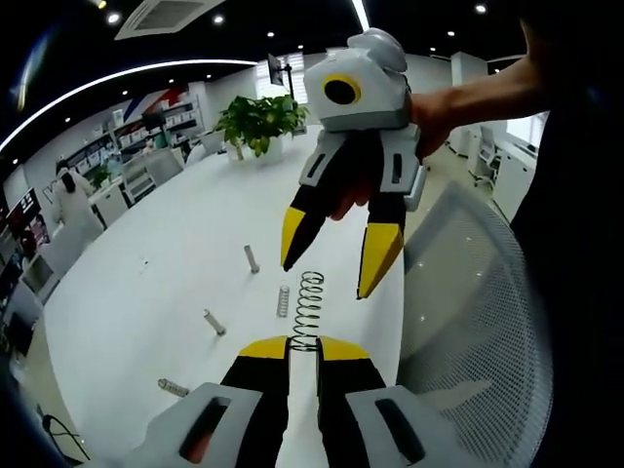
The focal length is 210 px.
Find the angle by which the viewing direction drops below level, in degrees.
~37°
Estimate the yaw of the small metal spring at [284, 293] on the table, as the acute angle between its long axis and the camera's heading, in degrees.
~4°
